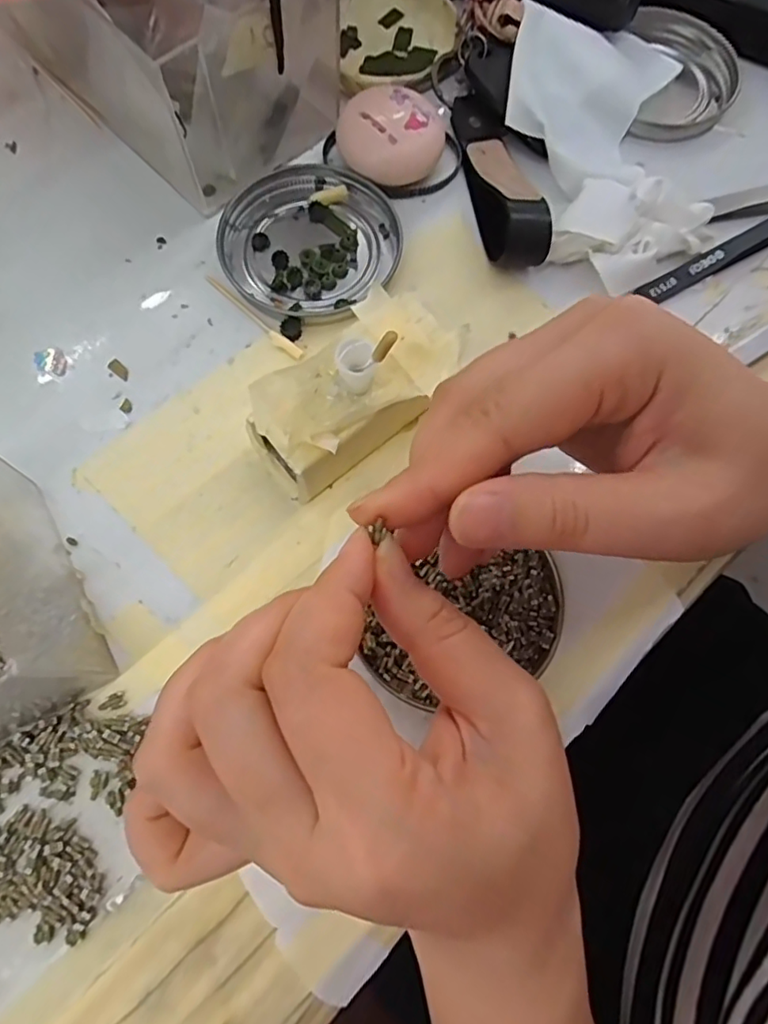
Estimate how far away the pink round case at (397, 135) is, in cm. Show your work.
Edges: (335, 134), (445, 134)
Actual size ≈ 5.1 cm
Size in pixels = 445 - 335 = 110 px
Focal length ≈ 590 px
Depth = focal length × actual size / size in pixels = 590 × 5.1 / 110 = 27.4 cm
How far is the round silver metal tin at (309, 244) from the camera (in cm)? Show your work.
Edges: (215, 241), (402, 241)
Actual size ≈ 8.4 cm
Size in pixels = 402 - 215 = 187 px
Depth = focal length × actual size / size in pixels = 590 × 8.4 / 187 = 26.5 cm
